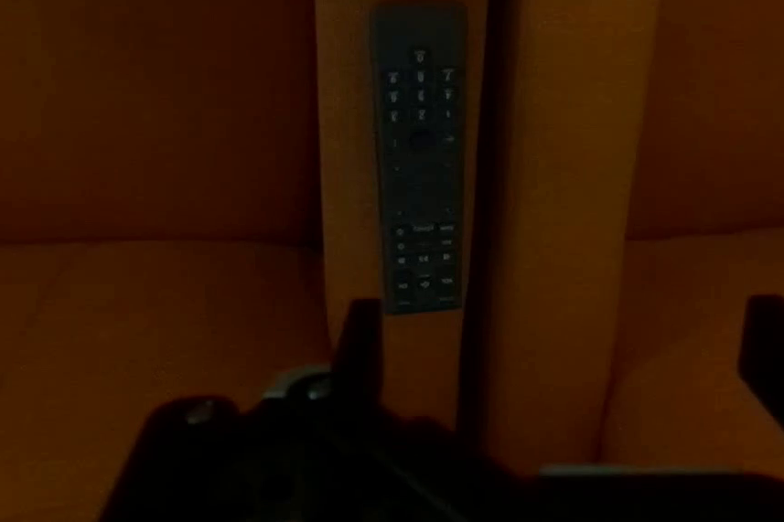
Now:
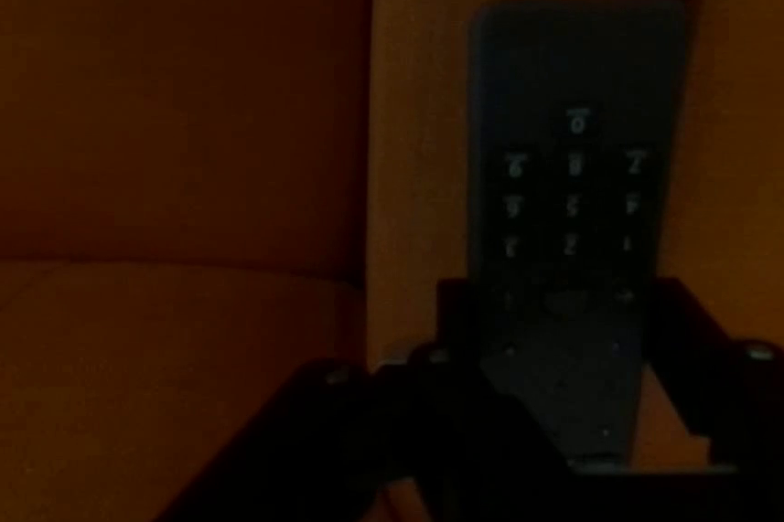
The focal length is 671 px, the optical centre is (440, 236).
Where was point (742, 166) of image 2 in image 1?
[555, 154]
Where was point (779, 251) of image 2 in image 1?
[586, 206]
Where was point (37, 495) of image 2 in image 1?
[119, 390]
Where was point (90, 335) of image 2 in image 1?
[132, 291]
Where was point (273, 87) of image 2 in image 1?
[251, 101]
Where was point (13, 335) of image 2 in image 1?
[78, 293]
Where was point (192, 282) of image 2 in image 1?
[199, 251]
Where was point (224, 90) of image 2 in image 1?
[214, 106]
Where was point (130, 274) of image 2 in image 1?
[151, 247]
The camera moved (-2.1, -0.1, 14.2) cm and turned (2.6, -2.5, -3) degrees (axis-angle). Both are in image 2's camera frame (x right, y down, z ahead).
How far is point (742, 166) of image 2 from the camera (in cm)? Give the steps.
Same point in image 1: (555, 154)
Lens distortion: small
Without the rotation = (555, 154) rotated by (-2.6, 2.5, 3) degrees = (588, 191)
Parallax in x = 588 − 742 = -154 px
Pixels from centre = 588 − 440 = 148 px
Depth = (focal length × move right − pixels from centre × move ahead) ÷ parallax = (671 × (-2.1) − 148 × 14.2) ÷ (-154) = (-1409.1 − 2101.6) ÷ (-154) = -3510.7 ÷ (-154) = 22.8 cm
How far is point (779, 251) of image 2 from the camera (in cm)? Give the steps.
Same point in image 1: (586, 206)
Lens distortion: small
Without the rotation = (586, 206) rotated by (-2.6, 2.5, 3) degrees = (617, 245)
Parallax in x = 617 − 779 = -162 px
Pixels from centre = 617 − 440 = 177 px
Depth = (focal length × move right − pixels from centre × move ahead) ÷ parallax = (671 × (-2.1) − 177 × 14.2) ÷ (-162) = (-1409.1 − 2513.4) ÷ (-162) = -3922.5 ÷ (-162) = 24.2 cm
